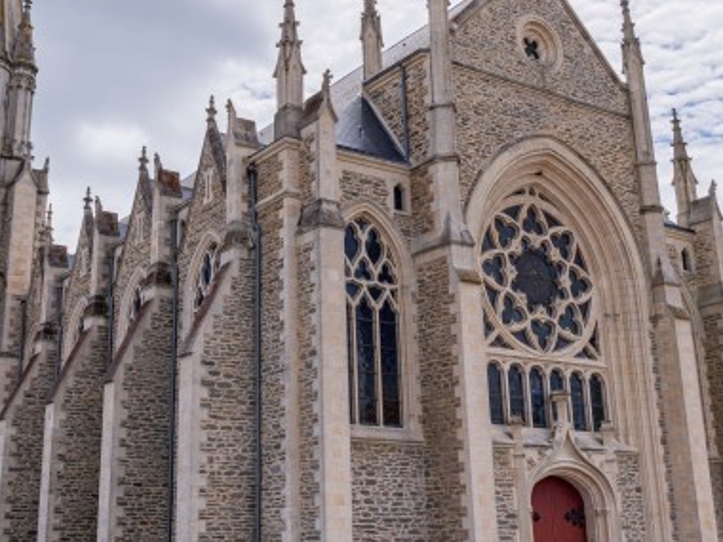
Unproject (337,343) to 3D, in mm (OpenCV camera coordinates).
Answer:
(-453, 1322, 19061)

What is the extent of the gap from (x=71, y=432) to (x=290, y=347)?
31.0 ft

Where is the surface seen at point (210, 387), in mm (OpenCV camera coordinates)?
(-2953, 2245, 19927)

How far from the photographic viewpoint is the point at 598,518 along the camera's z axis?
22.3m

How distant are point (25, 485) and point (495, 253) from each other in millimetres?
15200

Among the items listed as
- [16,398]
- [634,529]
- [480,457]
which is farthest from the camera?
[16,398]

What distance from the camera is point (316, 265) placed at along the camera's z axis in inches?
763

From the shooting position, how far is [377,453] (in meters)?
19.7

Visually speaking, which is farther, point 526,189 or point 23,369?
point 23,369

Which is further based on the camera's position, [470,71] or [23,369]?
[23,369]

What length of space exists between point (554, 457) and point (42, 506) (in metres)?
12.6

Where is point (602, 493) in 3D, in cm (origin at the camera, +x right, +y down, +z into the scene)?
(503, 464, 2233)

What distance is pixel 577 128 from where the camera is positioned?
80.1 ft

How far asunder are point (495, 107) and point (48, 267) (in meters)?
16.4

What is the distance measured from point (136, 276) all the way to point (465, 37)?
10.7m

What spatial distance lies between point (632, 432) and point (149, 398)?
1090 centimetres

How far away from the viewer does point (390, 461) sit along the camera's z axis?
19.8 metres

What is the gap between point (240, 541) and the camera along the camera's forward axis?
64.9ft

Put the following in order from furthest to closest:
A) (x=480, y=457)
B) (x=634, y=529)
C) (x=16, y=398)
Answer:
(x=16, y=398) > (x=634, y=529) > (x=480, y=457)

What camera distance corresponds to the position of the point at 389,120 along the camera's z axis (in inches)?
906

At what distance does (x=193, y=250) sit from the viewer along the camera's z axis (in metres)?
23.9

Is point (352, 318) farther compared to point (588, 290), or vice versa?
point (588, 290)

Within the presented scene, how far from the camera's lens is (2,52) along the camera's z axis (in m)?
37.1
